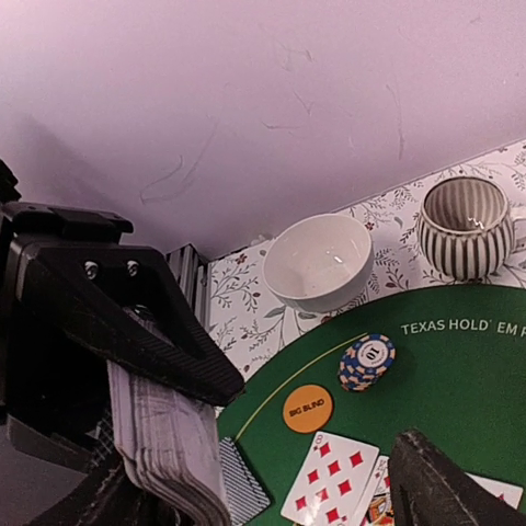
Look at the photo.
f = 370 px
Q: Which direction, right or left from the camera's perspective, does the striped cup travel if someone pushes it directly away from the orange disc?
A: right
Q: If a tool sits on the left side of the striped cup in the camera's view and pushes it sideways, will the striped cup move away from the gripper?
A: yes
